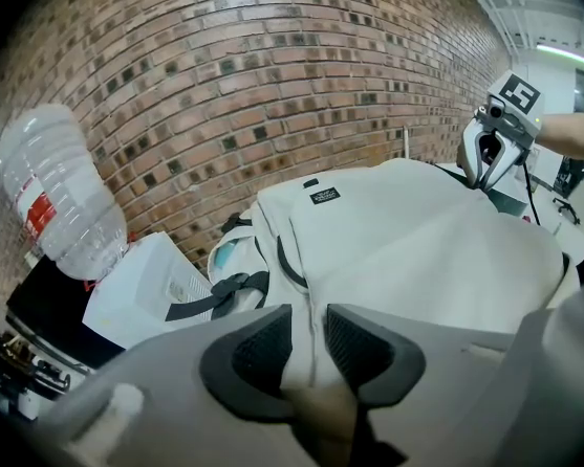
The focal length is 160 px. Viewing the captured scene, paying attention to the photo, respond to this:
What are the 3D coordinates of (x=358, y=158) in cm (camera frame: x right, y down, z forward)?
(30.5, -35.3, 65.8)

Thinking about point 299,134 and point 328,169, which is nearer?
point 299,134

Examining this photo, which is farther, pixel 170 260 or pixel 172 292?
pixel 170 260

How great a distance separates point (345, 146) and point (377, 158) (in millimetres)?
225

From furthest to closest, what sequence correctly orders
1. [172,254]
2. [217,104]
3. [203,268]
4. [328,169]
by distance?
[203,268] → [328,169] → [172,254] → [217,104]

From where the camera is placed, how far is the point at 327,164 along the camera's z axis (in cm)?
63.2

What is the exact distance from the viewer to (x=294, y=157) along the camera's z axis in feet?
1.880

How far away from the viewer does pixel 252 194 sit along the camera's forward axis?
60.5 centimetres

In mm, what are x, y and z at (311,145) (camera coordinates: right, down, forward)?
(73, -346, 562)

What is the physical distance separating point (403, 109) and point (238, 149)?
2.676ft

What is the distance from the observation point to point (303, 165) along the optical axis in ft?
1.982

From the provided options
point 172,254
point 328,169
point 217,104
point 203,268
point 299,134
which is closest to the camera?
point 217,104

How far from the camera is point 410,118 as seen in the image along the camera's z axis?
0.595m

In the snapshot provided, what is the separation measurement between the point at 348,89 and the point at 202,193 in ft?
2.252

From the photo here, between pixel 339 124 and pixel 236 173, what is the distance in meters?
0.447

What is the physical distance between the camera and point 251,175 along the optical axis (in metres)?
0.561

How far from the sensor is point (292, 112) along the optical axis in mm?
471

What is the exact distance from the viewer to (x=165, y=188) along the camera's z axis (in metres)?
0.475

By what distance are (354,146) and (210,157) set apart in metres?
0.588

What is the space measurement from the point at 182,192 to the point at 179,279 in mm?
301

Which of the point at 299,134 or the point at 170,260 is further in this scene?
the point at 299,134

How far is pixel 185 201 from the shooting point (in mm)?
529

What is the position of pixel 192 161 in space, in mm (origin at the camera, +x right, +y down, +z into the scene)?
(-338, -238, 463)
